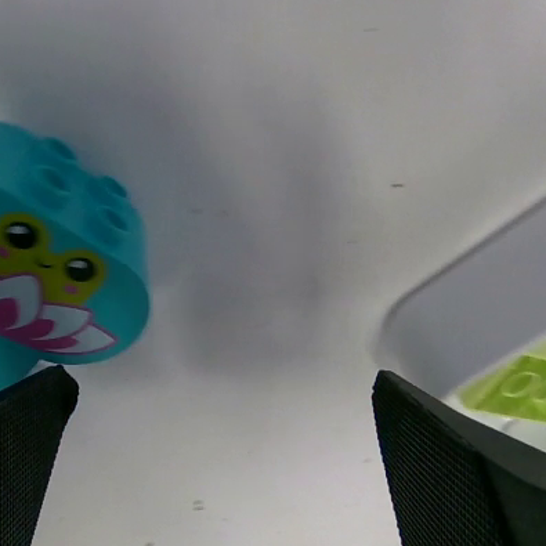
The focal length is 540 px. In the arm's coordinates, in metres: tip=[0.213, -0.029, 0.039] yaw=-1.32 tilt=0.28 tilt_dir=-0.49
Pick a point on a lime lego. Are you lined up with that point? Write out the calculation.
Lime lego: at (532, 386)
Where the gripper would land: (202, 298)
Offset right in the picture ≈ 0.119 m
Offset up in the picture ≈ -0.039 m
Picture right, in the arm's axes = (cos(yaw), sin(yaw)) = (cos(-1.32), sin(-1.32)) = (0.248, -0.969)
Picture up, in the arm's axes = (-sin(yaw), cos(yaw)) = (0.969, 0.248)
Move = offset right × picture right + offset up × picture up = 0.119 × (0.248, -0.969) + (-0.039) × (0.969, 0.248) = (-0.008, -0.125) m
New position = tip + move = (0.213, -0.029) + (-0.008, -0.125) = (0.205, -0.154) m
Length of the move = √((-0.008)² + (-0.125)²) = 0.125 m
Lined up (within 0.02 m)? 0.125 ≥ 0.02, so no
